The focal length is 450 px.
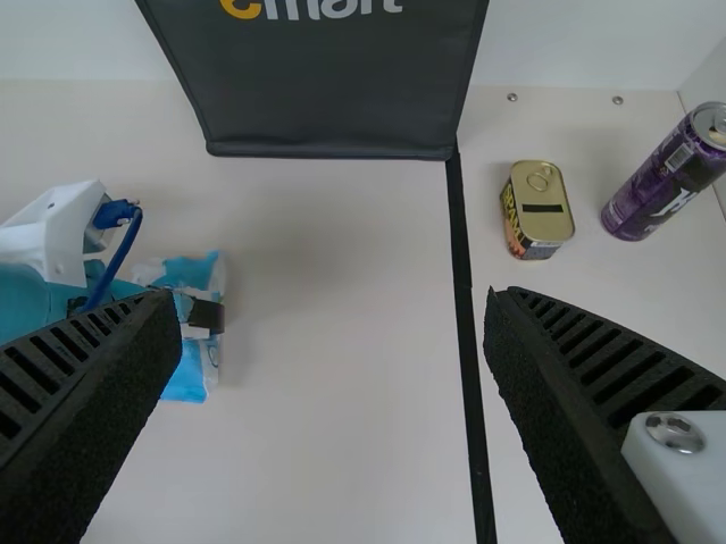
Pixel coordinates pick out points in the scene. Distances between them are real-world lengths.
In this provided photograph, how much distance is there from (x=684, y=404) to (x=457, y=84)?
17.25 inches

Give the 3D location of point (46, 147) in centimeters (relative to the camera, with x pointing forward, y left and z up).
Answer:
(55.2, 39.6, 15.6)

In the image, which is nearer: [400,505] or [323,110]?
[400,505]

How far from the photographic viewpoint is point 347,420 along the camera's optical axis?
0.417m

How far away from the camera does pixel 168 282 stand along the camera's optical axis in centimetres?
41.7

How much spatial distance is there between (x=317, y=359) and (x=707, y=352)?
395 millimetres

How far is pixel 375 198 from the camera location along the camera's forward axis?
1.716ft

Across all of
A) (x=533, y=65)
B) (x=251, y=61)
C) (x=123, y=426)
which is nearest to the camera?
(x=123, y=426)

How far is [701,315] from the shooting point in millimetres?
464

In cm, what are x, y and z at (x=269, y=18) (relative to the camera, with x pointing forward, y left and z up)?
(38.8, 8.2, 22.2)

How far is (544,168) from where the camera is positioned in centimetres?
48.6

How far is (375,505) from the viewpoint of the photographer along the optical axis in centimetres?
38.6

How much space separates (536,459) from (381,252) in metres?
0.413

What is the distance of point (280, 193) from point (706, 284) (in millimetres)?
485

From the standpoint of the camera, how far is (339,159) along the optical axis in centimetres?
54.6

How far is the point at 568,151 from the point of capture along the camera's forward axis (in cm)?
55.6

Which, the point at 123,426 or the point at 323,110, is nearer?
the point at 123,426

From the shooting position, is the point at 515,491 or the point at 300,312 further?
the point at 300,312

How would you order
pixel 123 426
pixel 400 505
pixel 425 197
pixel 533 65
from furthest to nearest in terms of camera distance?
1. pixel 533 65
2. pixel 425 197
3. pixel 400 505
4. pixel 123 426

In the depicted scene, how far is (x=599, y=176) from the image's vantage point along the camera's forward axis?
0.540 metres

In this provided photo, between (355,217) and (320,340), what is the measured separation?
0.148 metres

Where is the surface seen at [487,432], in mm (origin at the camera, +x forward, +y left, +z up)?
(413, -116, -149)

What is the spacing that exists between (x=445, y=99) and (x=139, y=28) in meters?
0.382
